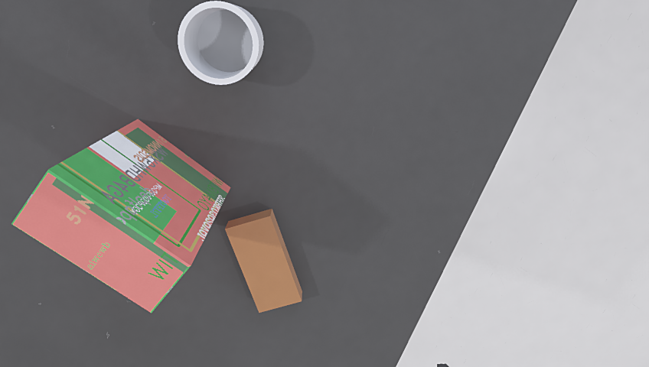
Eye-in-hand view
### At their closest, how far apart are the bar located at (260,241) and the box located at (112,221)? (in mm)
13 millimetres

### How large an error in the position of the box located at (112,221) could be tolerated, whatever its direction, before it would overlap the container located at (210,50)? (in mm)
52 millimetres

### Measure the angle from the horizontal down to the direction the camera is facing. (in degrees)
71°

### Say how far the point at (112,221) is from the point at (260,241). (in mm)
121 millimetres

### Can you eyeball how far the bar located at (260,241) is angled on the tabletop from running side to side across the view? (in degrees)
73°

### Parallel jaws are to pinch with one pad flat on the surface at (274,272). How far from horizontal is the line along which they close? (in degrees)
90°

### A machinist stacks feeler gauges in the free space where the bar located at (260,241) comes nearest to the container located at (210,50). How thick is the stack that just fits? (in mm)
89 millimetres

